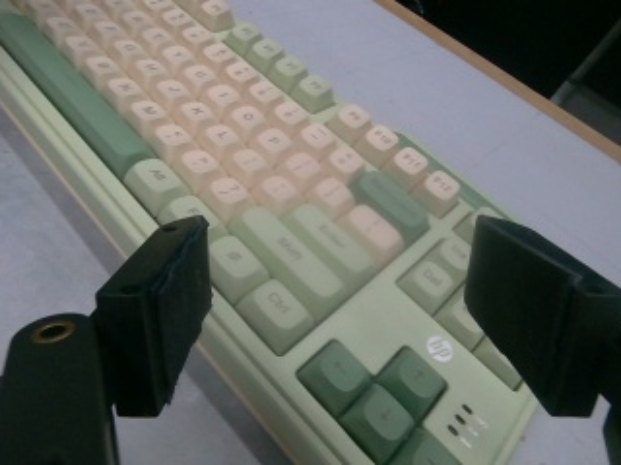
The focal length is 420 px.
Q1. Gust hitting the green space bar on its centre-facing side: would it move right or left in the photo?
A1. left

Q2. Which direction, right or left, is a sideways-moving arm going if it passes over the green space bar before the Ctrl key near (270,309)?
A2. right

